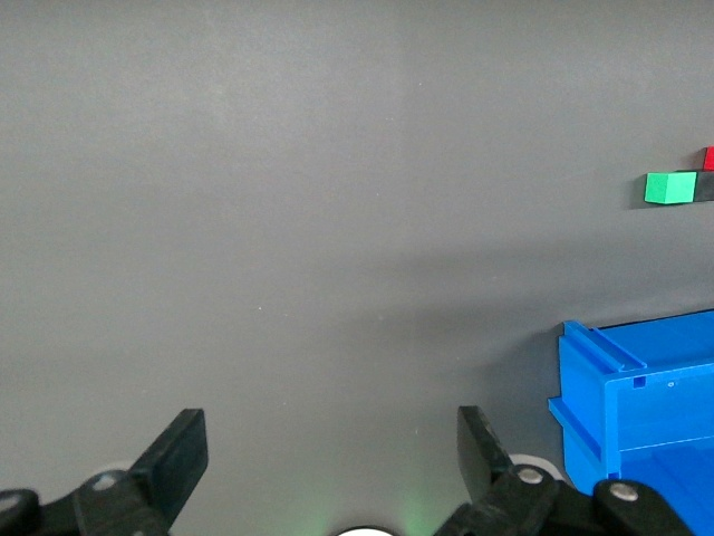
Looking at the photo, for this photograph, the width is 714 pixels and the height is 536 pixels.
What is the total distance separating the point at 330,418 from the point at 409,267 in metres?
0.248

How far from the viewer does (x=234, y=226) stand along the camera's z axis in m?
0.541

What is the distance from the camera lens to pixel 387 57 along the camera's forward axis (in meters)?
0.492

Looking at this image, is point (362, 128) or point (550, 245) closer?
point (362, 128)

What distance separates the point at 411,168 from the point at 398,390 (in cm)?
30.4

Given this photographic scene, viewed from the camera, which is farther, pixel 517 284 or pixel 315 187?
pixel 517 284

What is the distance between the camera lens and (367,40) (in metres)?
0.487

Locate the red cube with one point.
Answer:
(708,156)

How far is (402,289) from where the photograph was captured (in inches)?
22.38

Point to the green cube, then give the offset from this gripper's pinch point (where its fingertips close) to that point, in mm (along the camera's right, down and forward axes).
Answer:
[669,188], offset (374, -162, 339)

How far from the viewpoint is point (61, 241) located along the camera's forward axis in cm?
54.3

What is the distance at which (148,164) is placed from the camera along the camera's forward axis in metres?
0.520

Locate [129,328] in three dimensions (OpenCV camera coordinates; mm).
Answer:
(-310, 75, 578)

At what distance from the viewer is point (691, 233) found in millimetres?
554

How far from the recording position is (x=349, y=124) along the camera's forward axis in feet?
1.675

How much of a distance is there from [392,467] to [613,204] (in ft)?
1.559

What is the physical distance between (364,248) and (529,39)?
307 millimetres

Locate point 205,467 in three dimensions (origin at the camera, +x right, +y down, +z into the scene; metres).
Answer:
(-0.054, 0.068, 0.151)

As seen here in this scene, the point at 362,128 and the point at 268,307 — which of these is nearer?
the point at 362,128

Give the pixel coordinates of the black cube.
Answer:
(703,185)
